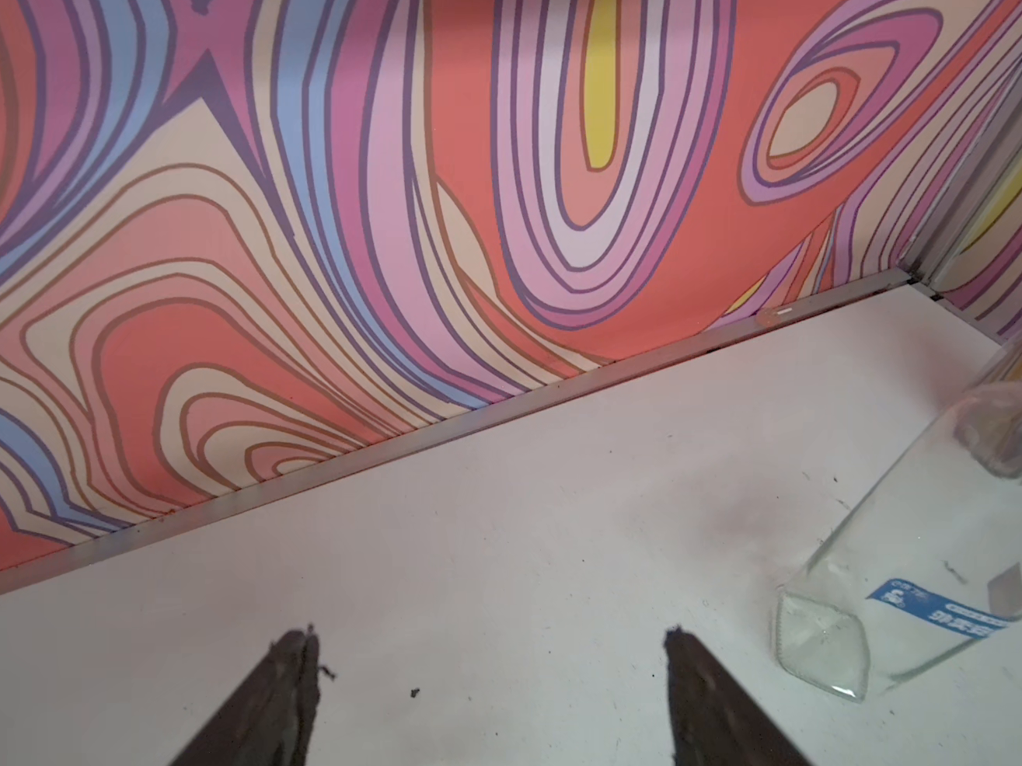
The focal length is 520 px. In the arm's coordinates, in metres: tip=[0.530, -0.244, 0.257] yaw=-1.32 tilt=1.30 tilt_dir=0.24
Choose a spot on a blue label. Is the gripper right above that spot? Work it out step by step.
Blue label: at (944, 617)
Going straight down, the gripper lands: below the image
Gap right in the image ≈ 0.203 m
Gap up in the image ≈ 0.062 m
Image right, in the arm's axes = (cos(yaw), sin(yaw)) = (cos(-1.32), sin(-1.32)) = (0.248, -0.969)
Image up, in the arm's axes = (-sin(yaw), cos(yaw)) = (0.969, 0.248)
Move = gap right × image right + gap up × image up = 0.203 × (0.248, -0.969) + 0.062 × (0.969, 0.248) = (0.110, -0.181) m
New position = tip + move = (0.530, -0.244) + (0.110, -0.181) = (0.640, -0.425) m
Length of the move = √(0.110² + (-0.181)²) = 0.212 m
Lined up (within 0.02 m)? 0.212 ≥ 0.02, so no
